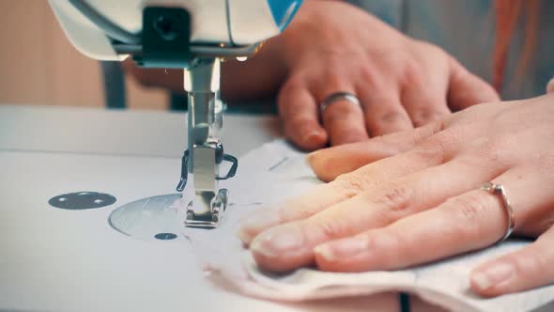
How wide should I open the fingers to get around the metal shaft of machine near (203, 135)? -> A gripper closing on the metal shaft of machine near (203, 135) needs an opening of about 11 mm.
The metal shaft of machine near (203, 135), length end to end? -> At full length, the metal shaft of machine near (203, 135) measures close to 57 mm.
What is the length of the silver ring on finger near (505, 206) at its widest or tallest, whichever is longer? -> Lengthwise, the silver ring on finger near (505, 206) comes in at around 19 mm.
